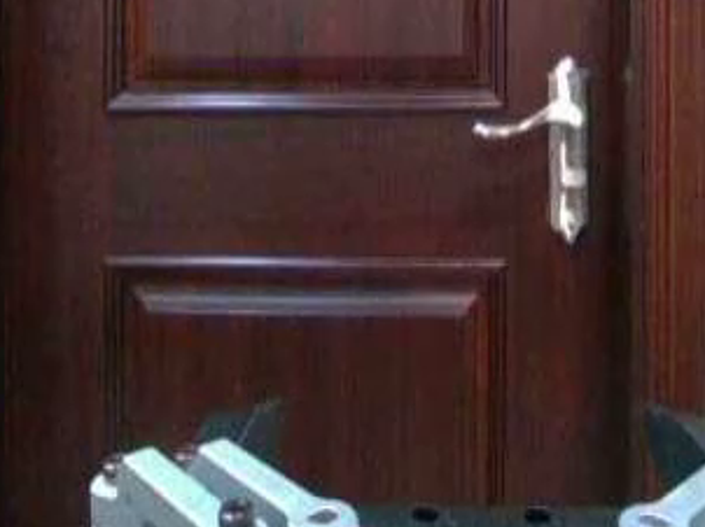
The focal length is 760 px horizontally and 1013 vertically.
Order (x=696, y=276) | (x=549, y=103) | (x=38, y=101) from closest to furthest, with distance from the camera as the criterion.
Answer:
(x=696, y=276) → (x=549, y=103) → (x=38, y=101)

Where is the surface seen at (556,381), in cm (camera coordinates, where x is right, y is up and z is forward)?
(22.1, -9.5, 81.8)

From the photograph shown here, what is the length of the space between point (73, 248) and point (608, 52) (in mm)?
607

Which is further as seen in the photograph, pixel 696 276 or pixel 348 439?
pixel 348 439

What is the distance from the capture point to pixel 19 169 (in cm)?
87.7

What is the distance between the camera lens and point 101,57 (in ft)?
2.82

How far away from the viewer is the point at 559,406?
819mm

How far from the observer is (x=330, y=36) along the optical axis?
82.7cm

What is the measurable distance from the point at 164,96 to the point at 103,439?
0.959ft

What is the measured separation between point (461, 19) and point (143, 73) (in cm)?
35.2

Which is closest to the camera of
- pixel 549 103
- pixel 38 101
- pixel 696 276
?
pixel 696 276

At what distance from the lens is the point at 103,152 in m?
0.87

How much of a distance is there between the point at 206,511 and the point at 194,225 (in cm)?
72.5

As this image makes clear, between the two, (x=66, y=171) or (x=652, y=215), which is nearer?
(x=652, y=215)

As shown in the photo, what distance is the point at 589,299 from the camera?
2.647 ft

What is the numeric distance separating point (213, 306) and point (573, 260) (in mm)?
395

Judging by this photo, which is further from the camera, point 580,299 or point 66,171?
point 66,171

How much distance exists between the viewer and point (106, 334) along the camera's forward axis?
2.887 ft

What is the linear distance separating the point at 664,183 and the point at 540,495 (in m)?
0.29

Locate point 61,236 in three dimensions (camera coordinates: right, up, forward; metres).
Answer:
(-0.319, 0.025, 0.877)

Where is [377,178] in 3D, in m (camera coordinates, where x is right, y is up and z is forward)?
(0.027, 0.070, 0.830)

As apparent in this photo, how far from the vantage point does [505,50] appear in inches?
31.62

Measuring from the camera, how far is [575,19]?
2.594ft
